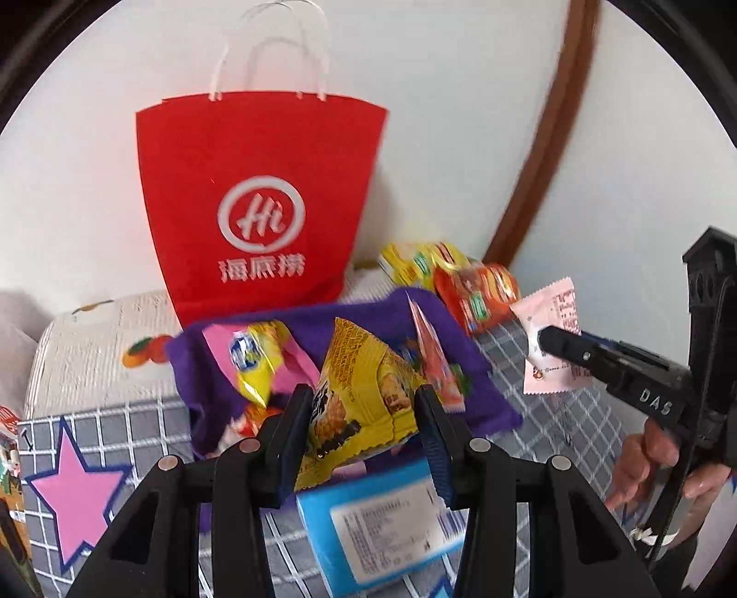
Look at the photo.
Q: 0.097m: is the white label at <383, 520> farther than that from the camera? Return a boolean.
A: true
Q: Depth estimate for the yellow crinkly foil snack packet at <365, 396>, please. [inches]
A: around 3.8in
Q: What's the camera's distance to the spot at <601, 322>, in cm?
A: around 46.0cm
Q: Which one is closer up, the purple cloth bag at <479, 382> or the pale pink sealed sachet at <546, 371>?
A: the pale pink sealed sachet
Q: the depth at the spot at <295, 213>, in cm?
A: around 26.1cm
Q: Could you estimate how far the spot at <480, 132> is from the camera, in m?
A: around 0.406m
